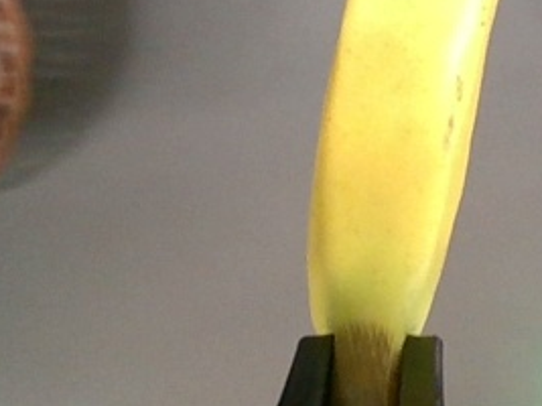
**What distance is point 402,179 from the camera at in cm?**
15.0 cm.

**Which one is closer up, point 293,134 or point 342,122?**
Point 342,122.

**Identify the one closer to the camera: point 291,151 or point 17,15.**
Point 17,15.

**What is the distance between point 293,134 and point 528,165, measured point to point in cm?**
15.8 cm.

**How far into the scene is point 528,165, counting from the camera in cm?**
50.5 cm.

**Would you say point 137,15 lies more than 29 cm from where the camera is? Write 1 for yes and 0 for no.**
1

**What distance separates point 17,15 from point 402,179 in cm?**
27.8 cm.

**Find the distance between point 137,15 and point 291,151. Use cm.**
12.4 cm.

